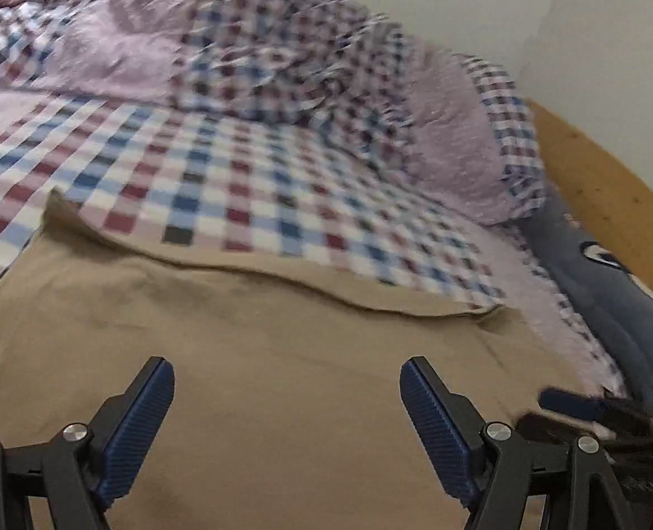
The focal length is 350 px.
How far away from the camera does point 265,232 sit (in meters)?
0.308

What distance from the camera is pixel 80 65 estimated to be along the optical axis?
36.1 cm

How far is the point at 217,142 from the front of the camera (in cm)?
41.0

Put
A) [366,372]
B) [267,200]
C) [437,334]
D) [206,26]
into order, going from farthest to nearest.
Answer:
[206,26] > [267,200] > [437,334] > [366,372]

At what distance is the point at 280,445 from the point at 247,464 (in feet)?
0.068

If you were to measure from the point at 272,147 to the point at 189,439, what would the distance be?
1.353 feet

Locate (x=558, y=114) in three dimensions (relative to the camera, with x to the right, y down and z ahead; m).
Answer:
(0.960, -0.600, 1.072)

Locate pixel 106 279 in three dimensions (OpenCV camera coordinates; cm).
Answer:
(-12.9, 0.8, 17.6)

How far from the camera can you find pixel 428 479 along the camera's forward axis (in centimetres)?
17.4

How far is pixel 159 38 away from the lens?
0.481 m

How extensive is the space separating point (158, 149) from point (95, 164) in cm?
8.2

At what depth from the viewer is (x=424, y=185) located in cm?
68.6

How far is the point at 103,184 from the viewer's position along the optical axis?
0.261 m

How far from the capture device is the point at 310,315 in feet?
0.778

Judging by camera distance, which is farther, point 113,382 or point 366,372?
point 366,372

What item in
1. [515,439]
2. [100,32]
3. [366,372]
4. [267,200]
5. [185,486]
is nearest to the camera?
[515,439]

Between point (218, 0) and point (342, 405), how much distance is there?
742 mm

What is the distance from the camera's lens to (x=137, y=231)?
23.8cm

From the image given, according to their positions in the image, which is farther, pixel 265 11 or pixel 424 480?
pixel 265 11

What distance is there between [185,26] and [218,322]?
0.619 metres

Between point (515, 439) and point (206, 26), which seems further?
point (206, 26)

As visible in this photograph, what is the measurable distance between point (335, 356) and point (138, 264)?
14.0 cm

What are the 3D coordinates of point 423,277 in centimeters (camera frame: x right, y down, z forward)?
(11.3, 1.4, 39.1)
